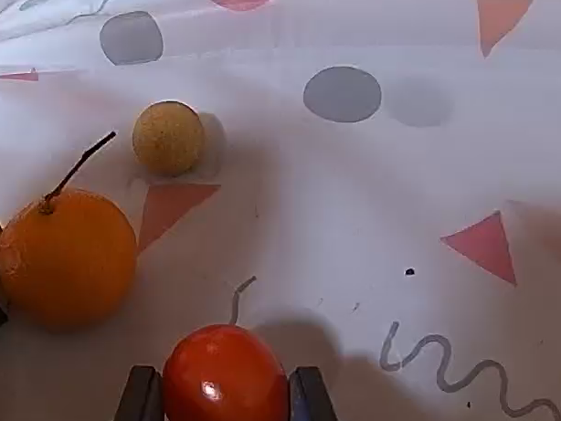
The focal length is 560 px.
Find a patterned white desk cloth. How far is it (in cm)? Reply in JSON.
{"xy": [511, 106], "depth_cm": 19.0}
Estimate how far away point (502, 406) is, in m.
0.120
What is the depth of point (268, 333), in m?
0.148
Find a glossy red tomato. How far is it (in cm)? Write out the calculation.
Location: (227, 392)
Endpoints: (164, 391), (288, 391)
Size in the image = 288 - 164 = 124 px
Physical size ~ 2.6 cm
Depth = focal length * physical size / size in the image = 560 * 2.6 / 124 = 11.7 cm
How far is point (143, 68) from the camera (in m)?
0.240
